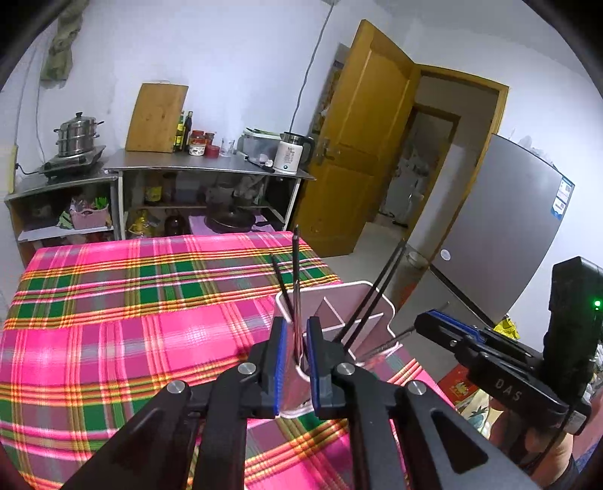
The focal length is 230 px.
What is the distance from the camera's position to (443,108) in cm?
207.2

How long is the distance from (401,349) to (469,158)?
2793mm

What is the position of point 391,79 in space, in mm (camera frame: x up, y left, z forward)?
(1384, -691, 1226)

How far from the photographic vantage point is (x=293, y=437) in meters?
0.232

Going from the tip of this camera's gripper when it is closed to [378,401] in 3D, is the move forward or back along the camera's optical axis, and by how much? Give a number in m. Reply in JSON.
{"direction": "back", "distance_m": 0.070}

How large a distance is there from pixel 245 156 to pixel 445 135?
9.431 ft

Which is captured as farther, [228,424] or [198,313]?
[198,313]

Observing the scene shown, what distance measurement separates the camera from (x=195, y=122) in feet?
3.854

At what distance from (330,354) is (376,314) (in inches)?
9.21

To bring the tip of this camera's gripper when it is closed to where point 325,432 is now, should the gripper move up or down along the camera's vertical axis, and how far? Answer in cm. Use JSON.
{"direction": "down", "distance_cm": 18.8}

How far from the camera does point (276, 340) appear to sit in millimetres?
100

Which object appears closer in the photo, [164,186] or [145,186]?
[145,186]

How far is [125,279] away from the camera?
347 mm

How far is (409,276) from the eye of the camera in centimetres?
230.0

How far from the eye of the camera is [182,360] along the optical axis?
0.895ft

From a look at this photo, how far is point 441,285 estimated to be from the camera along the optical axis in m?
1.008

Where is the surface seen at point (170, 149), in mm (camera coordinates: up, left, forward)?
(695, 776, 1121)

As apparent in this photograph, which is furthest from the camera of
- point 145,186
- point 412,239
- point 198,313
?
point 412,239

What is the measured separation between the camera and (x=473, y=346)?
0.113 metres

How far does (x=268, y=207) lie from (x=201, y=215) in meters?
0.482

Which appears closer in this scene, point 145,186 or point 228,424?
point 228,424

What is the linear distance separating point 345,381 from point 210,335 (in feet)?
0.988

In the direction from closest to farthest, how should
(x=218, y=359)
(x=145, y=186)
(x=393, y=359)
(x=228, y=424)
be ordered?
(x=228, y=424), (x=218, y=359), (x=393, y=359), (x=145, y=186)

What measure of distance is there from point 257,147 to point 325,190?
0.578m

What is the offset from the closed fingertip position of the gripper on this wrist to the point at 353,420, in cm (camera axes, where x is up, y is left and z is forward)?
(-1.3, -1.7, -7.4)

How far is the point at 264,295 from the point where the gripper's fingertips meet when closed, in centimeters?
31.3

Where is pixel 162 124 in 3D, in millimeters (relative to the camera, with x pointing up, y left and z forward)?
(831, 810, 1017)
